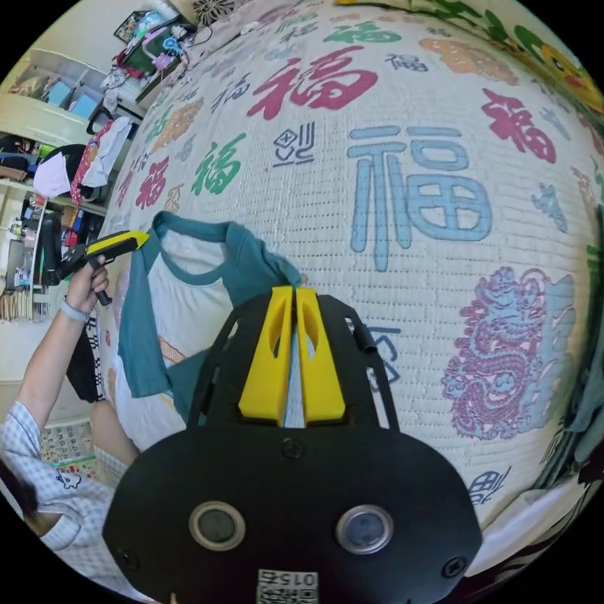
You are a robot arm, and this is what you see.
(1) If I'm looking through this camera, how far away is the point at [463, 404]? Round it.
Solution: That's 14 centimetres.
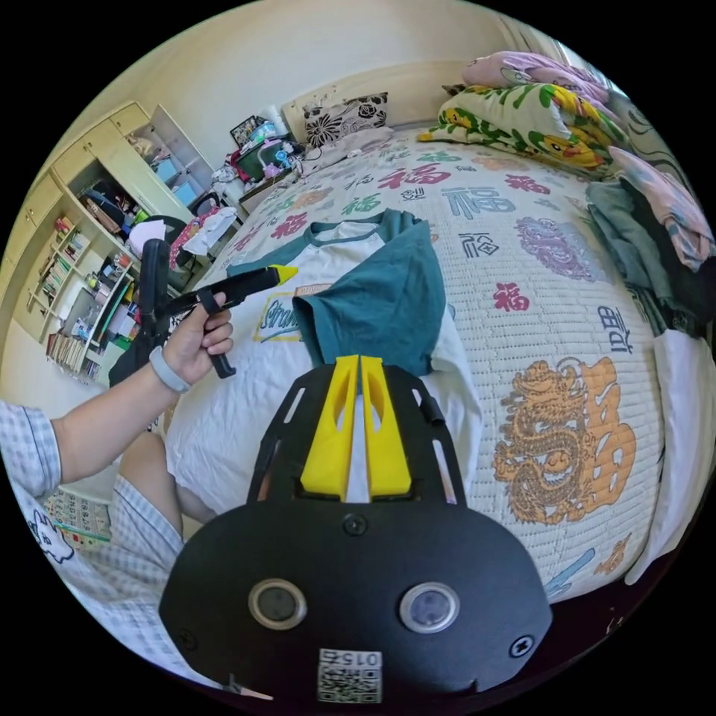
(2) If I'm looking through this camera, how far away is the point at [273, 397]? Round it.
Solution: That's 28 centimetres.
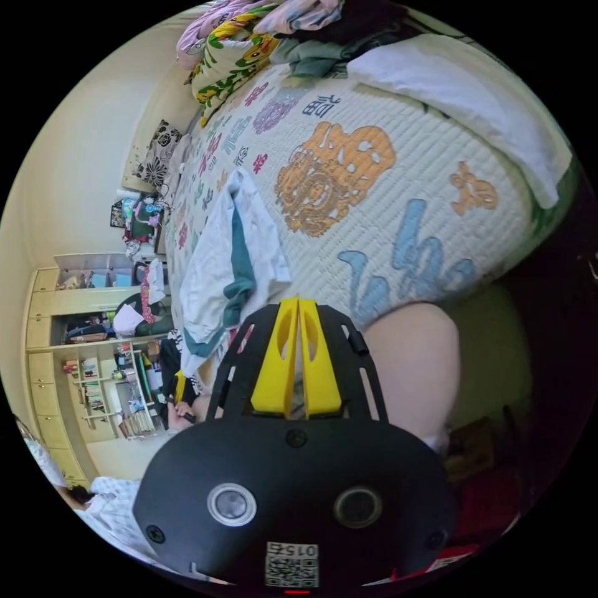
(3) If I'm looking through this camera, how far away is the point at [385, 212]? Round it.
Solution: That's 16 centimetres.
